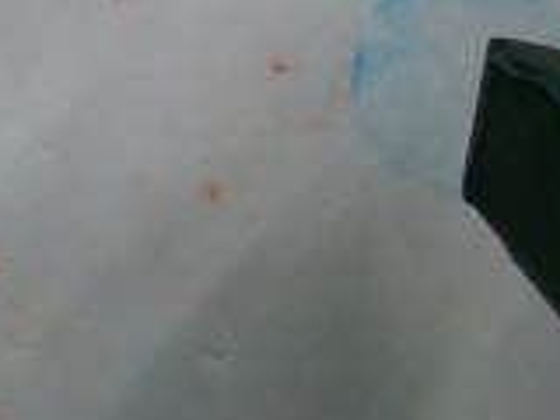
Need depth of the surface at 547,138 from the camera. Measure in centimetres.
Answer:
9.7 cm
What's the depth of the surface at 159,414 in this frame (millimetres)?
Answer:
128 mm
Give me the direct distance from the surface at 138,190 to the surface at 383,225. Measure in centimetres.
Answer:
4.6 cm
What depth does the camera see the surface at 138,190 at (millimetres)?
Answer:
144 mm
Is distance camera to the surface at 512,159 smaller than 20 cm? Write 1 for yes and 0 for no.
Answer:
1
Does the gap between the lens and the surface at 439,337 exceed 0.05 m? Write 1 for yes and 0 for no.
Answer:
1
